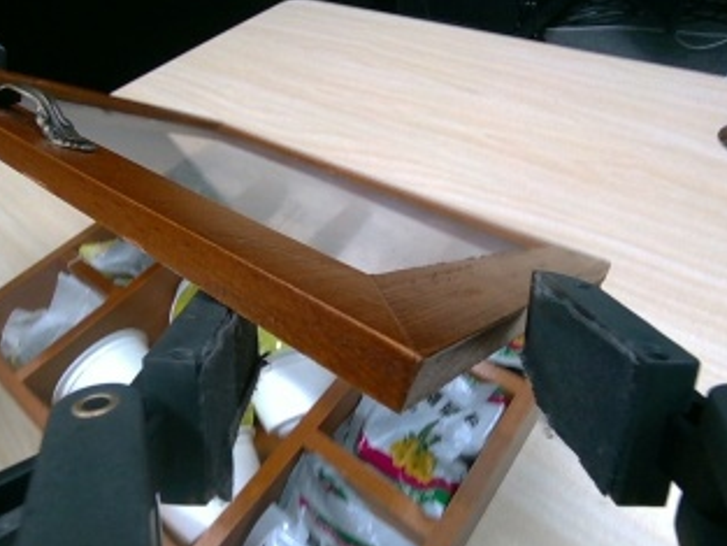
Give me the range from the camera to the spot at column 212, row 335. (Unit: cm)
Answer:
7.4
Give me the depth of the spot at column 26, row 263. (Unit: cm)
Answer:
35.6
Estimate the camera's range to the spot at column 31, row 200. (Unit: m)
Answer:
0.407
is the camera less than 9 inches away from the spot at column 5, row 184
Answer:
nope
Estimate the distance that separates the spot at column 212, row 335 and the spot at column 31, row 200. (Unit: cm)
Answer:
42.4
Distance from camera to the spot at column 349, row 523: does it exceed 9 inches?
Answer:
nope
